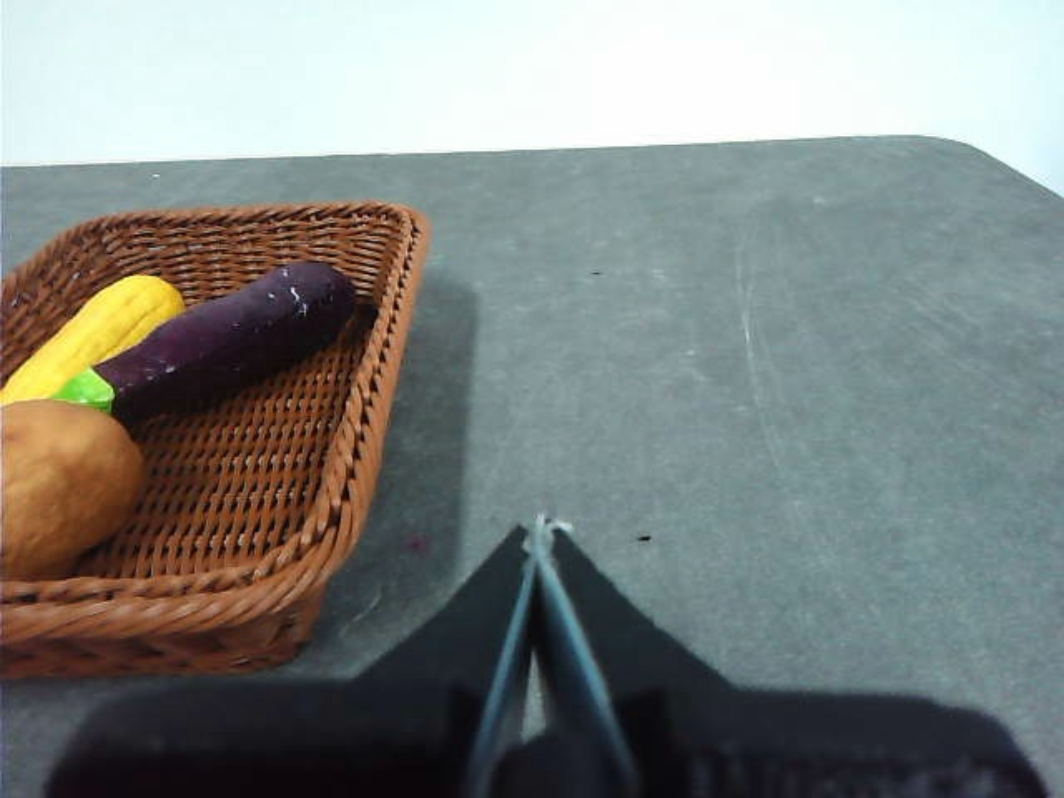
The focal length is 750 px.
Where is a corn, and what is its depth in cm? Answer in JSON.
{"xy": [92, 333], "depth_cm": 32.4}
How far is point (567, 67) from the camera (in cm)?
68.0
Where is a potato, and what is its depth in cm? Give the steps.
Position in the image: (59, 482)
Opposite edges: (72, 404), (72, 566)
Span in the image = 566 - 404 = 162 px
Actual span ~ 5.4 cm
Distance = focal length * actual span / span in the image = 750 * 5.4 / 162 = 25.0 cm
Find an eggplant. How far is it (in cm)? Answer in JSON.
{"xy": [225, 341], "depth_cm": 32.4}
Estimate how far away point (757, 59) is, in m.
0.685
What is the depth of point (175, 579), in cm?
19.6
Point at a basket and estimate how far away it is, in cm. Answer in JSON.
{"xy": [358, 451], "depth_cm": 24.0}
